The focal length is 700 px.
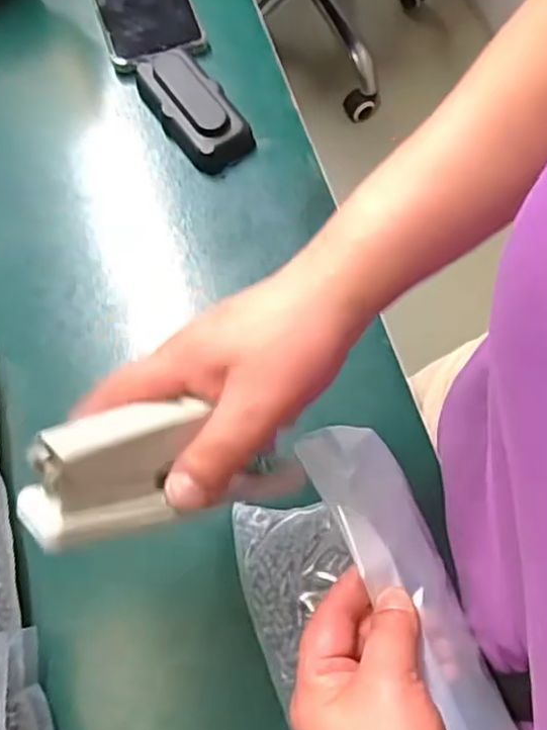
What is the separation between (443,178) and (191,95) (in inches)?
12.14

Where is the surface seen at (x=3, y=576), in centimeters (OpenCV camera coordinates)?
(-15.6, 12.3, 41.0)

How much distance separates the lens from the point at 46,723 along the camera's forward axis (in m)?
0.387

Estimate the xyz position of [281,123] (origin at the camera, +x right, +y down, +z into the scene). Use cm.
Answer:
(0.7, -18.8, 54.8)

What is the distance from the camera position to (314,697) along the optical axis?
284 millimetres

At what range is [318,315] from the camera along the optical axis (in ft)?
0.917

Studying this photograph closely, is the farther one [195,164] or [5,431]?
[195,164]

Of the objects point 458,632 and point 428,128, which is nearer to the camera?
point 428,128

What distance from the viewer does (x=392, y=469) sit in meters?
0.372

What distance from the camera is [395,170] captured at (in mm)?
288

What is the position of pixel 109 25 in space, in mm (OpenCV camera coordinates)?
(-132, -274, 570)

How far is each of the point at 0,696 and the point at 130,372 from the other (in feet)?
0.617

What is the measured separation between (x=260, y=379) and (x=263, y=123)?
331 mm

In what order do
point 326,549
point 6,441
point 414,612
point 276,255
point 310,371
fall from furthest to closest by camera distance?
point 276,255, point 6,441, point 326,549, point 414,612, point 310,371

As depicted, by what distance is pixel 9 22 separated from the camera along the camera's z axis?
596mm

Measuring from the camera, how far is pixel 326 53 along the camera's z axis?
1.496 meters

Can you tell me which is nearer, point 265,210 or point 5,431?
point 5,431

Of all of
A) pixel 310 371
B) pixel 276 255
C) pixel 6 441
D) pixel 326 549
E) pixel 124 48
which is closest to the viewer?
pixel 310 371

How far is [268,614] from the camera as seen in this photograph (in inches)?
14.34

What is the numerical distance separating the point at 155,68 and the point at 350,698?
18.29 inches

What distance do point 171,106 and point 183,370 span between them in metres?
0.311

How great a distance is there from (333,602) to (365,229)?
16.5cm

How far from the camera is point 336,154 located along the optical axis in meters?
1.558
